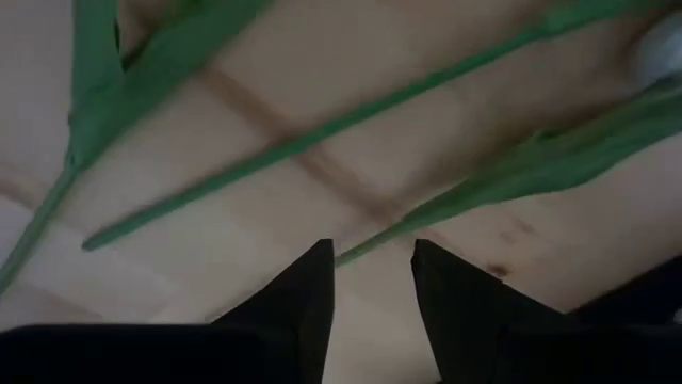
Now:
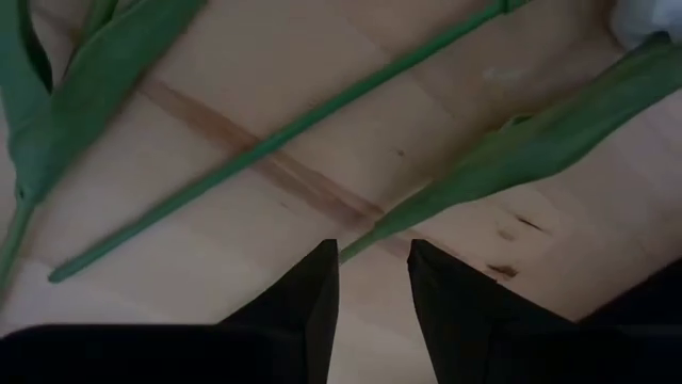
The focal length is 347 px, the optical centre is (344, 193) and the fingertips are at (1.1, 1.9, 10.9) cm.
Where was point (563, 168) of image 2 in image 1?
[580, 182]
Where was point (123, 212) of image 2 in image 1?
[162, 188]
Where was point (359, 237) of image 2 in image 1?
[378, 232]
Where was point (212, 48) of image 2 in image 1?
[272, 44]
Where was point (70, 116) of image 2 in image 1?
[137, 91]
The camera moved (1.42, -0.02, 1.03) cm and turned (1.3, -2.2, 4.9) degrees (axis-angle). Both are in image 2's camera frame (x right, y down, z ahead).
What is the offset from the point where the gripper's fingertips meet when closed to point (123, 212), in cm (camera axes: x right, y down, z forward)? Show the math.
Same point in image 1: (162, 188)
Lens distortion: small
Without the rotation = (162, 188) rotated by (-1.3, 2.2, -4.9) degrees = (179, 211)
Disparity in x = 179 - 123 = 56 px
Pixels from centre = 179 - 344 = -165 px
Depth = (focal length * move right - pixels from centre * move ahead) / disparity = (347 * 1.42 - (-165) * 1.03) / 56 = (492.74 - (-169.95)) / 56 = 662.69 / 56 = 11.8 cm
Right of the camera = (x - centre x) * depth / focal length = (123 - 344) * 11.8 / 347 = -7.5 cm
Down from the camera = (y - centre y) * depth / focal length = (212 - 193) * 11.8 / 347 = 0.6 cm
From the fingertips = (right, down, depth) - fingertips = (-7.5, 0.6, 11.8) - (1.1, 1.9, 10.9) = (-8.6, -1.3, 0.9) cm
If I closed now, would that point be between the fingertips? no
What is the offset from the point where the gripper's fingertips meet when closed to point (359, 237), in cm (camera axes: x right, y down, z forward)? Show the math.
Same point in image 1: (378, 232)
Lens distortion: small
Without the rotation = (378, 232) rotated by (-1.3, 2.2, -4.9) degrees = (395, 237)
Disparity in x = 395 - 359 = 36 px
Pixels from centre = 395 - 344 = 51 px
Depth = (focal length * move right - pixels from centre * move ahead) / disparity = (347 * 1.42 - 51 * 1.03) / 36 = (492.74 - 52.53) / 36 = 440.21 / 36 = 12.2 cm
Right of the camera = (x - centre x) * depth / focal length = (359 - 344) * 12.2 / 347 = 0.5 cm
Down from the camera = (y - centre y) * depth / focal length = (237 - 193) * 12.2 / 347 = 1.5 cm
From the fingertips = (right, down, depth) - fingertips = (0.5, 1.5, 12.2) - (1.1, 1.9, 10.9) = (-0.6, -0.4, 1.3) cm
If I closed now, would that point be between the fingertips? maybe
